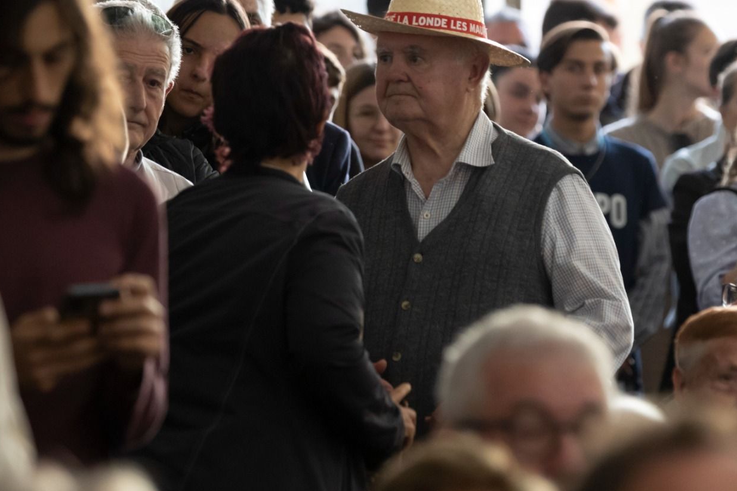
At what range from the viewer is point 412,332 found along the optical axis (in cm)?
790

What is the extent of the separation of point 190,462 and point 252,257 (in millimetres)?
414

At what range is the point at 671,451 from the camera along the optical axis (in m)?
3.78

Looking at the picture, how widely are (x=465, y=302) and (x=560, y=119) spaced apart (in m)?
4.86

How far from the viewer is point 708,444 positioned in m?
3.80

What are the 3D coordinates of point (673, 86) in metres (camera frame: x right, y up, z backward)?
(1.40, 0.73, -14.83)

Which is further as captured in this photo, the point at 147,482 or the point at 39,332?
the point at 39,332

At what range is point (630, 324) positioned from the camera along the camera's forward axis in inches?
313

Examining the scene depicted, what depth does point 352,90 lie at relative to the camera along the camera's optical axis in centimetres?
1211

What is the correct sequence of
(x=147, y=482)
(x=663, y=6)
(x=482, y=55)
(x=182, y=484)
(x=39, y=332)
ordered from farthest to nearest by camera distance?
(x=663, y=6)
(x=482, y=55)
(x=182, y=484)
(x=39, y=332)
(x=147, y=482)

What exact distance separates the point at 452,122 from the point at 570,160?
4058 millimetres

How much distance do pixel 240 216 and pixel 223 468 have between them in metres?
0.51

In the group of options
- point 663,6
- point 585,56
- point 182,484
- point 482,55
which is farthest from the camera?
point 663,6

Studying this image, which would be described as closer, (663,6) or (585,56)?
(585,56)

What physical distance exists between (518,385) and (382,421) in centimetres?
149

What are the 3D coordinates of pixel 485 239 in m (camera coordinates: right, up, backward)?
(0.29, 0.01, -8.02)

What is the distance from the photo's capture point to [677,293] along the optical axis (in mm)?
12898

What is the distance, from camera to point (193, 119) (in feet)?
31.4

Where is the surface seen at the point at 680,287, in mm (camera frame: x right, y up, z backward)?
(1157, -157, -12004)

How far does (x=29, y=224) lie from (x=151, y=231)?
1.04 ft

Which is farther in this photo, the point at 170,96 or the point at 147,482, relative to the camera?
the point at 170,96

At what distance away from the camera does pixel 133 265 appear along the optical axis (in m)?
5.07

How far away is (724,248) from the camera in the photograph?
1111 cm
